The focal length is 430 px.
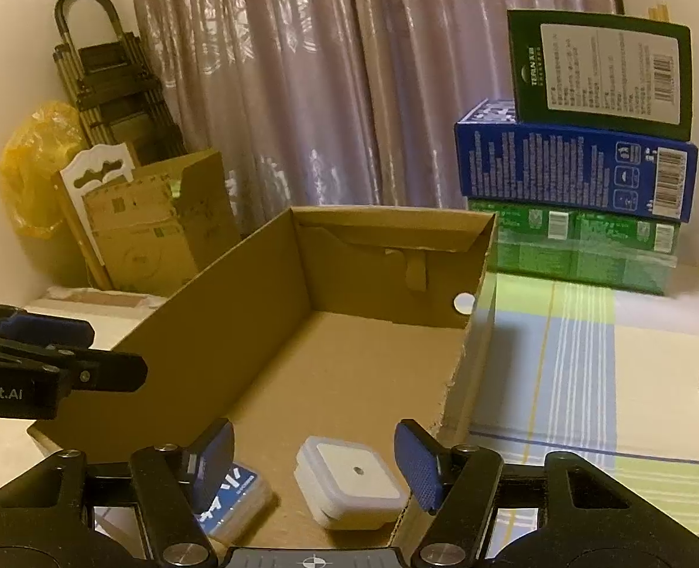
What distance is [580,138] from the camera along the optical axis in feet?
1.320

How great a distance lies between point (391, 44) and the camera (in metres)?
1.310

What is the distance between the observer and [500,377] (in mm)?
377

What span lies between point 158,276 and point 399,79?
1.016 metres

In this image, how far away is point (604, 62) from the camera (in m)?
0.351

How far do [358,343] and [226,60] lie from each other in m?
1.579

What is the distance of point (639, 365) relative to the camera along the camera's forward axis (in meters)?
0.354

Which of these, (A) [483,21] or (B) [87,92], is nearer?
(A) [483,21]

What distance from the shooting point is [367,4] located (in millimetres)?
1226

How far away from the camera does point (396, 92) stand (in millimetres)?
1395

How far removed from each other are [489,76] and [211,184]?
952 mm

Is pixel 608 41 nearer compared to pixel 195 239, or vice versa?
pixel 608 41

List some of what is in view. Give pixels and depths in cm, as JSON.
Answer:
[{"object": "white plug adapter", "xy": [350, 480], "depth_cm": 25.2}, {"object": "open cardboard box", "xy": [256, 293], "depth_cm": 41.1}, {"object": "blue toothpick case", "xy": [236, 495], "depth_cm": 26.1}]

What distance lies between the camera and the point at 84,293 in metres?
1.319

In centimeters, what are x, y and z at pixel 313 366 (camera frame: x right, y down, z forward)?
(-3.5, 8.0, 42.3)

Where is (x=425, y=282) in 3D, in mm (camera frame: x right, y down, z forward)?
(75, -2, 426)

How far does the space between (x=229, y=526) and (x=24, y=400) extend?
18.0 cm

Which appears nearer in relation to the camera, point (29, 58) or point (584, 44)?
point (584, 44)
